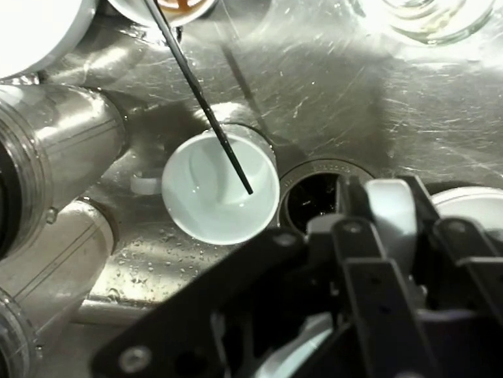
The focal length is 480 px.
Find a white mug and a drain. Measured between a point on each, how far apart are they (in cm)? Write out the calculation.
White mug: pixel (218, 214), depth ≈ 39.2 cm
Drain: pixel (308, 183), depth ≈ 43.1 cm
Gap in the image plane ≈ 7.8 cm
Depth gap = 43.1 - 39.2 = 3.9 cm
Distance = √(gap in the image plane² + depth gap²) = √(7.8² + 3.9²) = 8.7 cm
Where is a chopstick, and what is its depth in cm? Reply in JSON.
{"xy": [158, 17], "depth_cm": 31.6}
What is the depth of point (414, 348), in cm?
7.6
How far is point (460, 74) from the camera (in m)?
0.393
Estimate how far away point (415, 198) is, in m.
0.150
